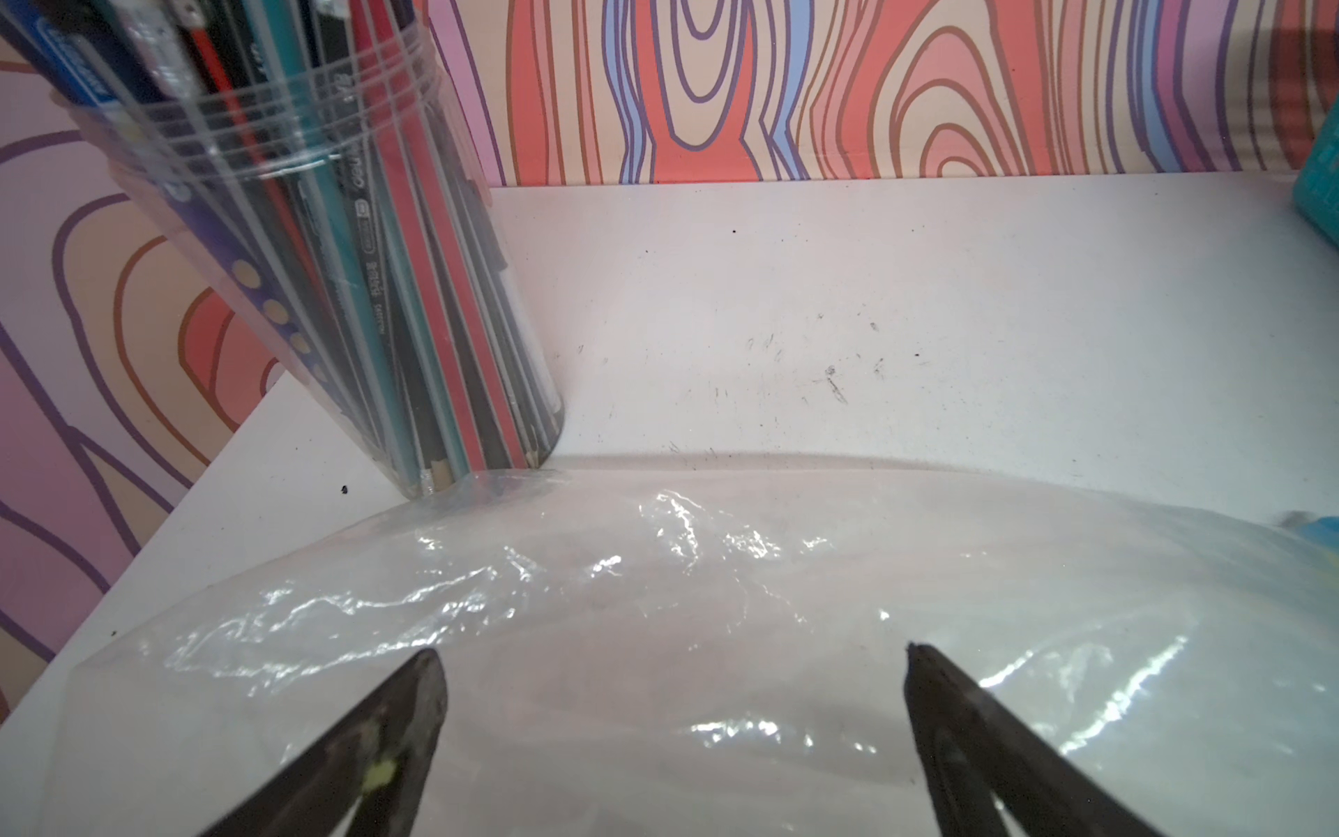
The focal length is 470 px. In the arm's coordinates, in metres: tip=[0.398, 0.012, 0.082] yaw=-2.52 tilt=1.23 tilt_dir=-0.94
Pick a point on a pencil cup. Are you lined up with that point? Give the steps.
Pencil cup: at (314, 184)
Going straight down, the gripper lands at: (681, 749)
Error right in the image ≈ -0.082 m
Error up in the image ≈ 0.083 m
Image right, in the arm's axes = (cos(yaw), sin(yaw)) = (cos(-2.52), sin(-2.52)) = (-0.813, -0.582)
Image up, in the arm's axes = (-sin(yaw), cos(yaw)) = (0.582, -0.813)
Move = error right × image right + error up × image up = -0.082 × (-0.813, -0.582) + 0.083 × (0.582, -0.813) = (0.115, -0.020) m
Target = tip + move = (0.398, 0.012) + (0.115, -0.020) = (0.513, -0.008) m
Length of the move = √(0.115² + (-0.020)²) = 0.117 m
Lined up (within 0.02 m)? 0.117 ≥ 0.02, so no
